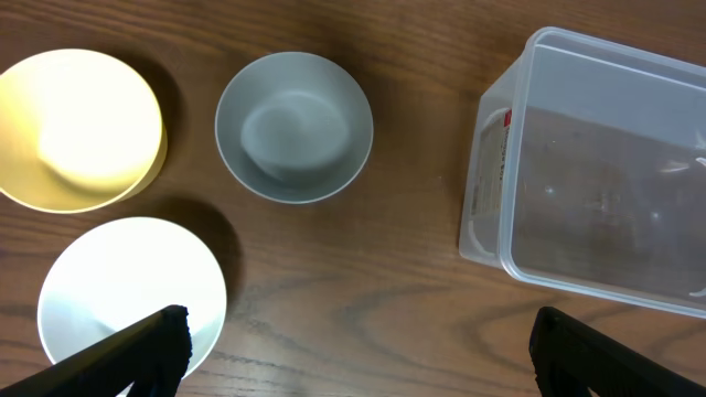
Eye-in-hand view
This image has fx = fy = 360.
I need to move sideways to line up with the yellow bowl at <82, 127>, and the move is 22.5 cm left.
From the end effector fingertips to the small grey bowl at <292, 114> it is 25.6 cm.
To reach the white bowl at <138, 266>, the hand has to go left.
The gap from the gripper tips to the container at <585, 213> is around 34.4 cm.
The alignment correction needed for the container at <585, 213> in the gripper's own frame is 22.8 cm right and 9.5 cm down.
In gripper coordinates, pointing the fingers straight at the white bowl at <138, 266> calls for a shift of 17.4 cm left and 10.2 cm down.
